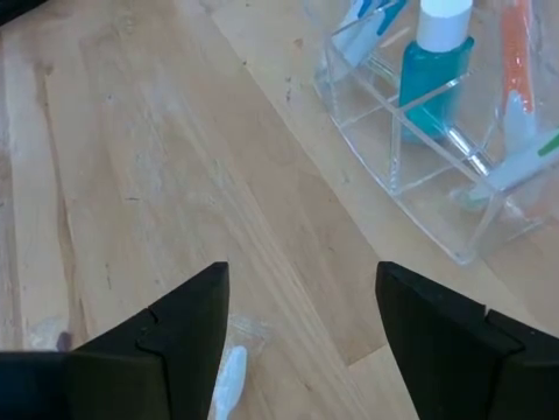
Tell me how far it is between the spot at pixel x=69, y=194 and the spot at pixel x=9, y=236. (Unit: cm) about 5.8 cm
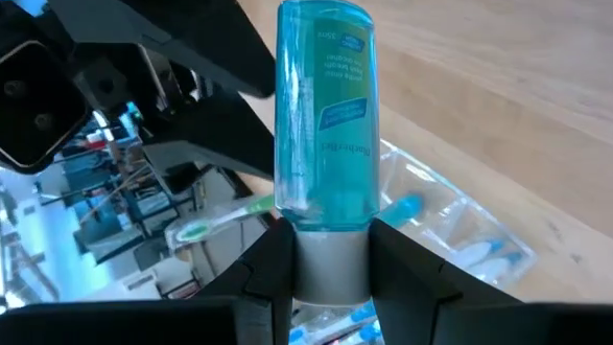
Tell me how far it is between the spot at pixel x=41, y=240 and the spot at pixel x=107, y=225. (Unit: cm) about 86.4 cm
